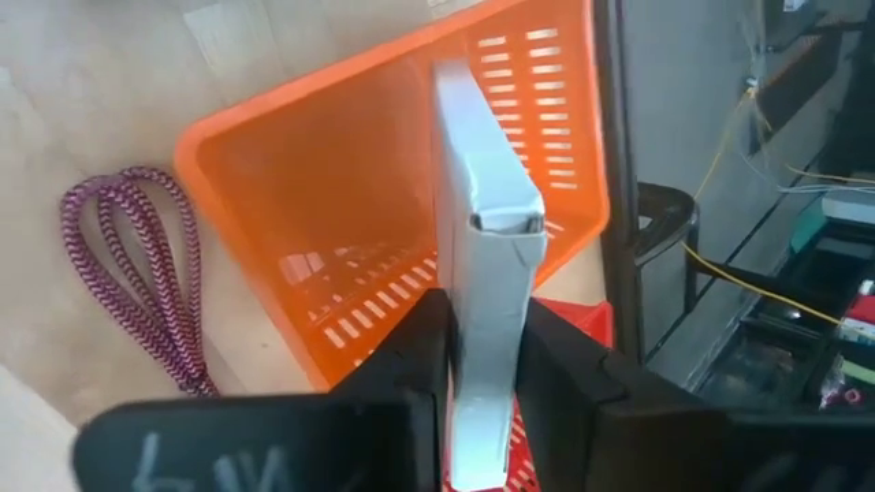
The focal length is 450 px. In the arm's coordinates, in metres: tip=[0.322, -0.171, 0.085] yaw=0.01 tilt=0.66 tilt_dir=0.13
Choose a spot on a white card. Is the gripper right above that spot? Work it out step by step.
White card: at (481, 234)
Where the gripper would land: (319, 234)
Gap right in the image ~ -0.023 m (measured parallel to the ground, though from here the point appears right of the landing spot)
Gap up in the image ~ 0.030 m
Image right, in the arm's axes = (cos(yaw), sin(yaw)) = (cos(0.01), sin(0.01)) = (1.000, 0.010)
Image up, in the arm's axes = (-sin(yaw), cos(yaw)) = (-0.010, 1.000)
Move = gap right * image right + gap up * image up = -0.023 * (1.000, 0.010) + 0.030 * (-0.010, 1.000) = (-0.023, 0.030) m
New position = tip + move = (0.322, -0.171) + (-0.023, 0.030) = (0.299, -0.141) m
Distance to move = sqrt((-0.023)**2 + 0.030**2) = 0.038 m
Lined up (within 0.02 m)? 0.038 >= 0.02, so no
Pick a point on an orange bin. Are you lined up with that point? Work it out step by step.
Orange bin: at (341, 178)
Where the gripper would land: (319, 234)
Gap right in the image ~ 0.011 m
Gap up in the image ~ 0.023 m
Image right, in the arm's axes = (cos(yaw), sin(yaw)) = (cos(0.01), sin(0.01)) = (1.000, 0.010)
Image up, in the arm's axes = (-sin(yaw), cos(yaw)) = (-0.010, 1.000)
Move = gap right * image right + gap up * image up = 0.011 * (1.000, 0.010) + 0.023 * (-0.010, 1.000) = (0.011, 0.023) m
New position = tip + move = (0.322, -0.171) + (0.011, 0.023) = (0.333, -0.148) m
Distance to move = sqrt(0.011**2 + 0.023**2) = 0.025 m
Lined up (within 0.02 m)? 0.025 >= 0.02, so no
